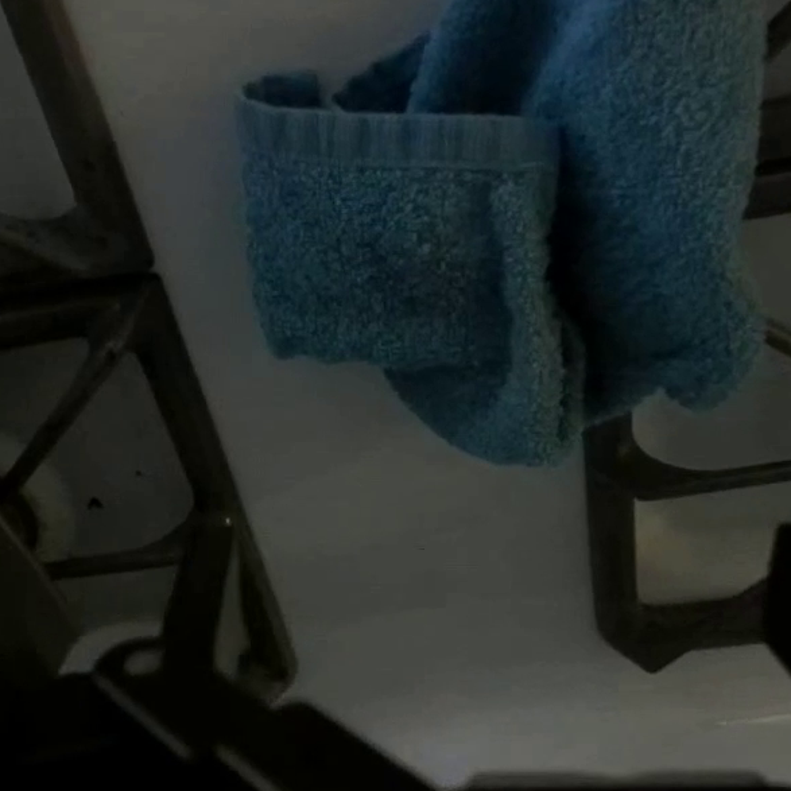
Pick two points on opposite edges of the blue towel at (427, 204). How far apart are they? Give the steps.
Actual size ≈ 14.1 cm
Endpoints: (247, 204), (744, 204)
Size in the image = 744 - 247 = 497 px
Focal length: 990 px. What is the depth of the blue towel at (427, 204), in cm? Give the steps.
Depth = focal length × actual size / size in the image = 990 × 14.1 / 497 = 28.1 cm
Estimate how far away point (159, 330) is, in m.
0.362
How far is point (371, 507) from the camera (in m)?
0.419
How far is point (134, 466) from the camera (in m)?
0.421
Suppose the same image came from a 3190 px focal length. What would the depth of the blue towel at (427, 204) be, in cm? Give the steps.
Depth = focal length × actual size / size in the image = 3190 × 14.1 / 497 = 90.5 cm
